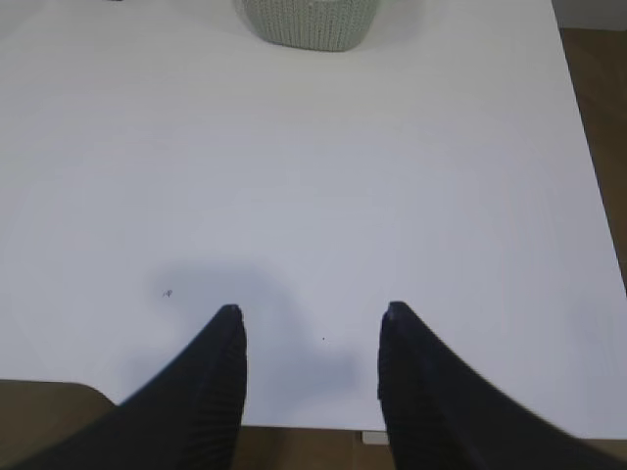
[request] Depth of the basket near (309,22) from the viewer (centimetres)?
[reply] 47.0 centimetres
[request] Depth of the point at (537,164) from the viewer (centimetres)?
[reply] 46.0 centimetres
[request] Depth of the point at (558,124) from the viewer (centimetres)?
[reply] 47.9 centimetres
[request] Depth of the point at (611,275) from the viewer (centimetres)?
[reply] 41.6 centimetres
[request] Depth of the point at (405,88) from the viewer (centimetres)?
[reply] 49.3 centimetres
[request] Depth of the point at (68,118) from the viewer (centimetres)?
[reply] 46.1 centimetres
